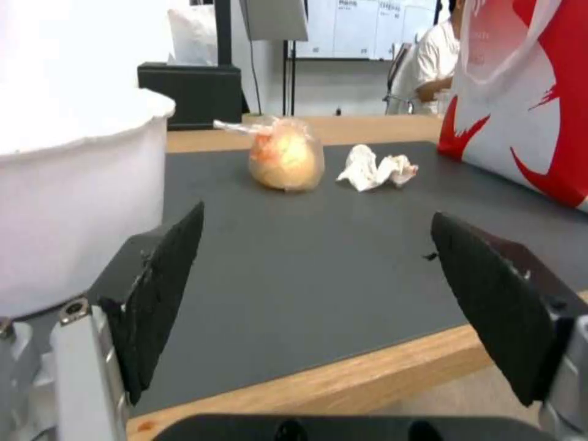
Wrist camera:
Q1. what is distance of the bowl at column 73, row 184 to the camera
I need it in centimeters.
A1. 17.4 centimeters

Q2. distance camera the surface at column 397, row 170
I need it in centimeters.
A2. 39.0 centimeters

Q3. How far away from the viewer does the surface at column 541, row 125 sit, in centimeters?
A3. 38.0 centimeters

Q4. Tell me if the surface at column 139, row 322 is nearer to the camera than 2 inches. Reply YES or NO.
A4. NO

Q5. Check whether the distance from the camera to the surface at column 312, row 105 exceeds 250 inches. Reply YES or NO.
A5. NO

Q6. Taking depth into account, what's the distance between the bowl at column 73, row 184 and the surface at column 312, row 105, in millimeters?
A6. 3093 millimeters

